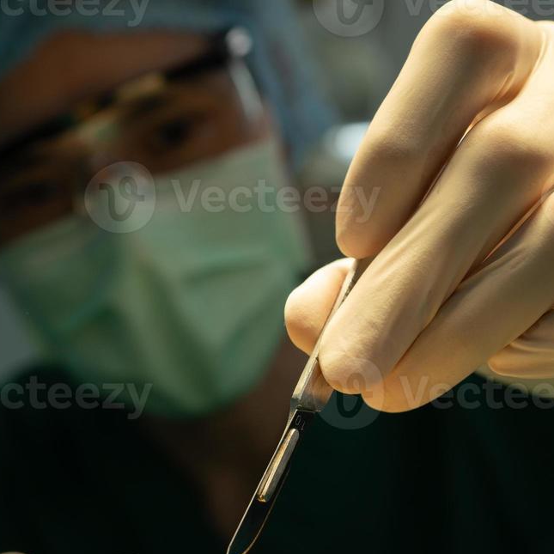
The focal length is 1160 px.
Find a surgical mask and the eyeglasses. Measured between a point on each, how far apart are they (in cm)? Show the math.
Surgical mask: pixel (169, 285), depth ≈ 51.3 cm
Eyeglasses: pixel (106, 139), depth ≈ 50.6 cm
Offset across the image ≈ 6.9 cm
Depth offset = 51.3 − 50.6 = 0.7 cm
Straight-line distance = √(offset across the image² + depth offset²) = √(6.9² + 0.7²) = 6.9 cm
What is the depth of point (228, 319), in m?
0.523
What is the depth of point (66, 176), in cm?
51.4
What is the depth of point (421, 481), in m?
0.511
